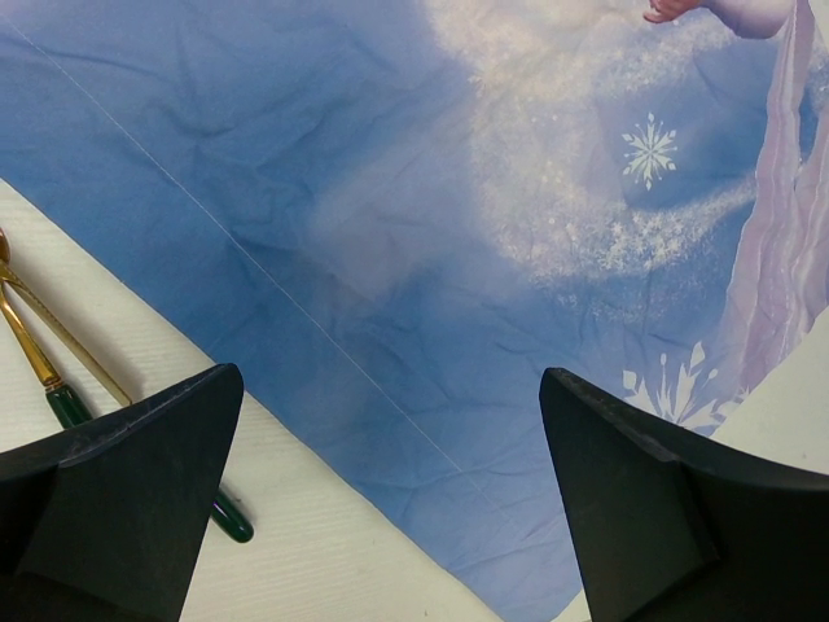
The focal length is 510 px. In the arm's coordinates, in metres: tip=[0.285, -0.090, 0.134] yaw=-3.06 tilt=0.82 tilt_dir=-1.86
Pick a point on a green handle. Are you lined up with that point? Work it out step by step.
Green handle: at (68, 404)
Going straight down, the gripper lands at: (317, 324)
Gap right in the image ≈ -0.112 m
Gap up in the image ≈ -0.031 m
Image right, in the arm's axes = (cos(yaw), sin(yaw)) = (cos(-3.06), sin(-3.06)) = (-0.997, -0.082)
Image up, in the arm's axes = (-sin(yaw), cos(yaw)) = (0.082, -0.997)
Move = gap right × image right + gap up × image up = -0.112 × (-0.997, -0.082) + (-0.031) × (0.082, -0.997) = (0.109, 0.040) m
Target = tip + move = (0.285, -0.090) + (0.109, 0.040) = (0.394, -0.050) m
Length of the move = √(0.109² + 0.040²) = 0.116 m
Lined up (within 0.02 m)? 0.116 ≥ 0.02, so no
